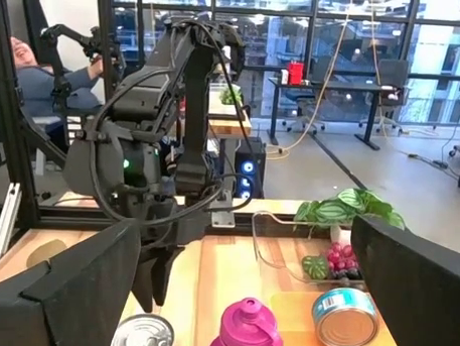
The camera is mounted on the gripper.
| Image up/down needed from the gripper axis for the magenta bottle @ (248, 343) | Down |
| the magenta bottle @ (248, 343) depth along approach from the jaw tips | 3.7 inches |
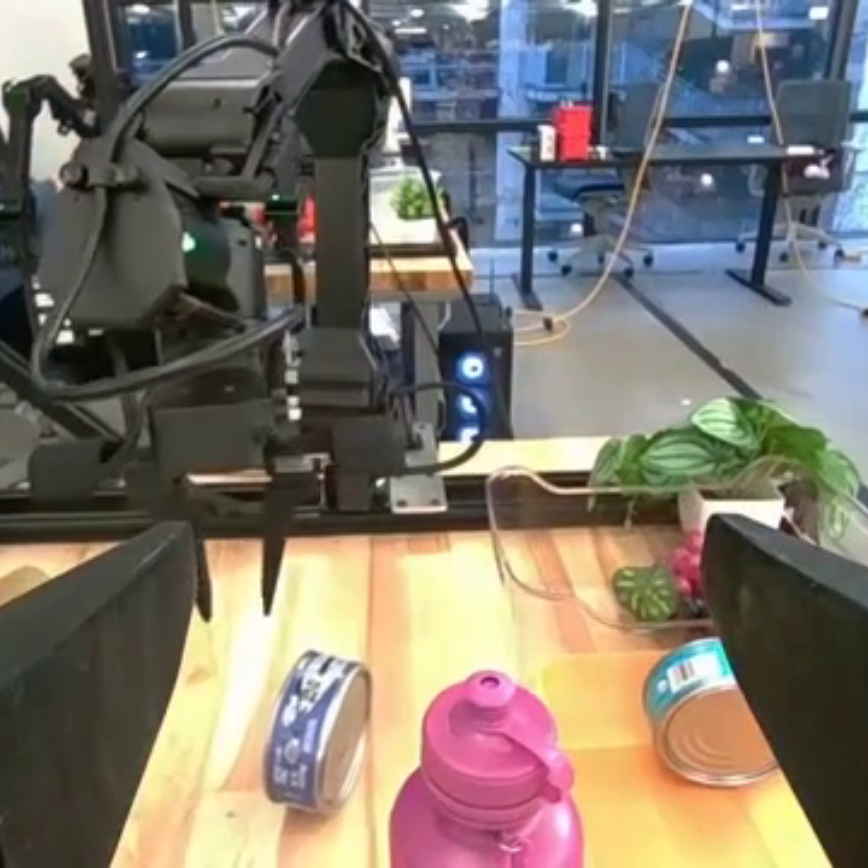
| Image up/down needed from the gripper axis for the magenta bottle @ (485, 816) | Down |
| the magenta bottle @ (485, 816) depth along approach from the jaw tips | 3.9 inches |
